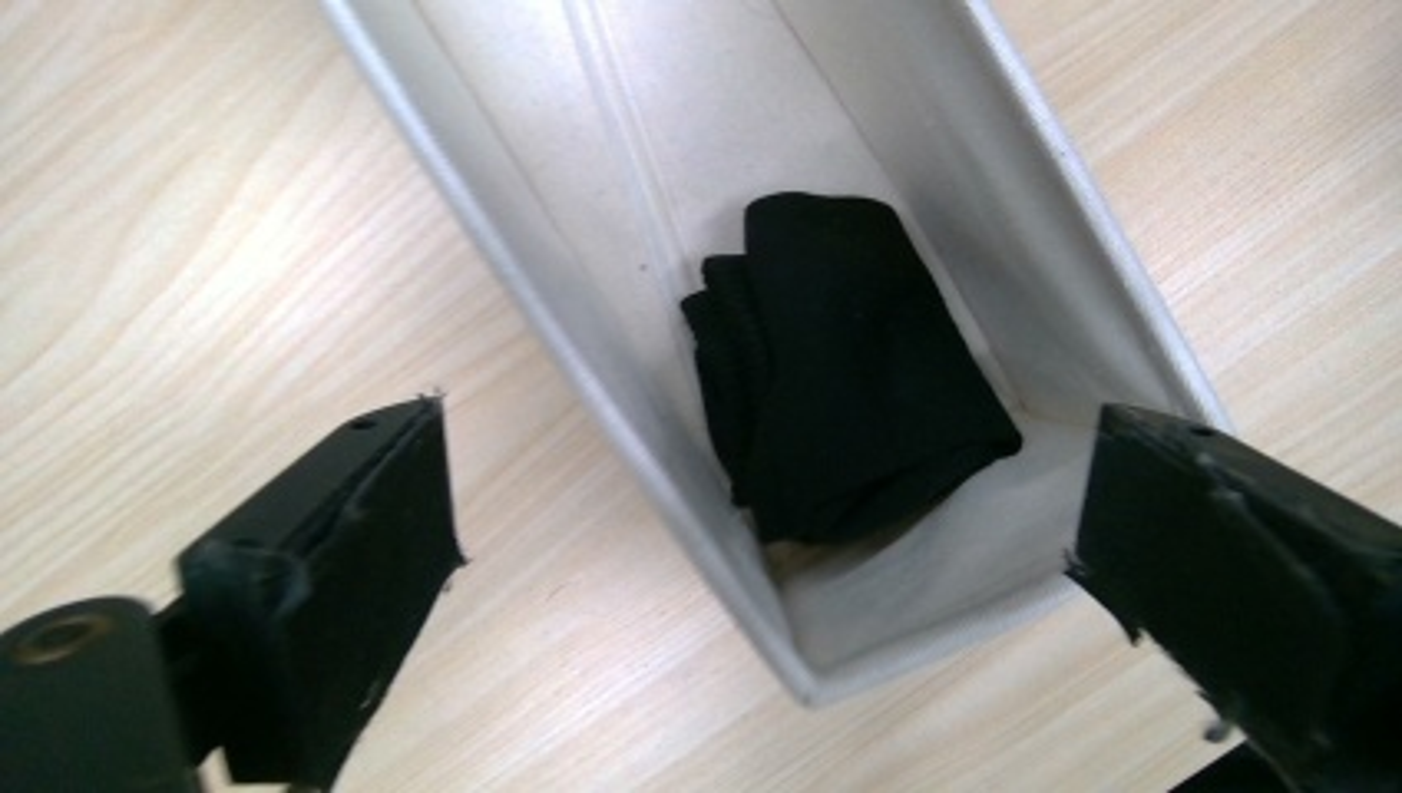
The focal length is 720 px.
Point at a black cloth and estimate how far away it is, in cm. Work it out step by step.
Pixel: (858, 421)
Opposite edges: (744, 230), (904, 516)
Span in pixels = sqrt((904 - 744)^2 + (516 - 230)^2) = 328 px
True span: about 9.1 cm
Depth = focal length * true span / span in pixels = 720 * 9.1 / 328 = 20.0 cm
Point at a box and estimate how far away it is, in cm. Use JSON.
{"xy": [606, 117], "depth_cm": 23.0}
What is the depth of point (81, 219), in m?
0.246
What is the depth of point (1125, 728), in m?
0.245
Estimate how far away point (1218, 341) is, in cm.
23.6
